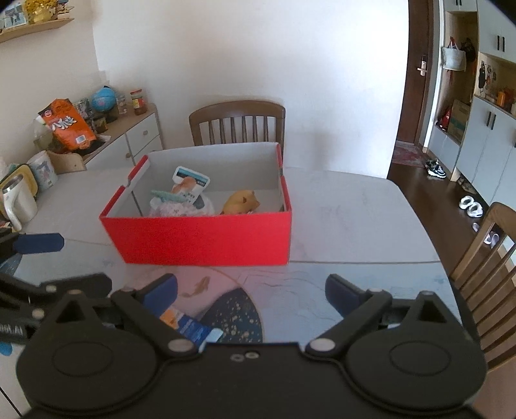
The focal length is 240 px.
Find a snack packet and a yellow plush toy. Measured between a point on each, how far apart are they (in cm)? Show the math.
Snack packet: at (72, 131), depth: about 64.5 cm
Yellow plush toy: at (242, 201), depth: about 41.7 cm
Offset across the image: about 70.0 cm
Depth offset = 64.5 - 41.7 = 22.8 cm
Distance = sqrt(offset across the image^2 + depth offset^2) = sqrt(70.0^2 + 22.8^2) = 73.6 cm
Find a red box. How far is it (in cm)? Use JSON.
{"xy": [255, 239], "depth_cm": 32.2}
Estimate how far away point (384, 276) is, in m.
0.332
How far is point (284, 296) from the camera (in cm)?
32.4
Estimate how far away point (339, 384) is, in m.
0.042
